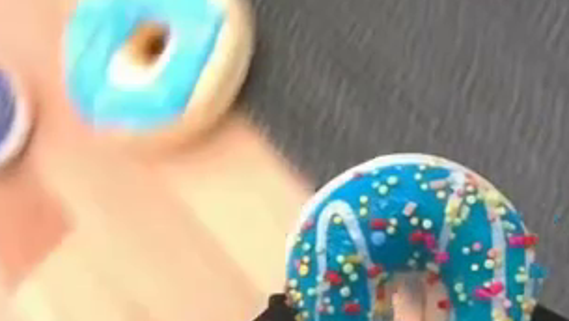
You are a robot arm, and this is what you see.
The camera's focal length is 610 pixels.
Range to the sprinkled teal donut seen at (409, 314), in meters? 0.093
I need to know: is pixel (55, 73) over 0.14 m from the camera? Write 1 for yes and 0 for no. 1
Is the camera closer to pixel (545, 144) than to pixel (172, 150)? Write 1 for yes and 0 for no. 1
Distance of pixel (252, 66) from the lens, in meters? 0.268
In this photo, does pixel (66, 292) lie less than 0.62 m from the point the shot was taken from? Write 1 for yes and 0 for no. 1
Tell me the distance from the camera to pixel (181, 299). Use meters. 0.256
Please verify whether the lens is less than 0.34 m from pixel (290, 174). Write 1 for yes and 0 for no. 1
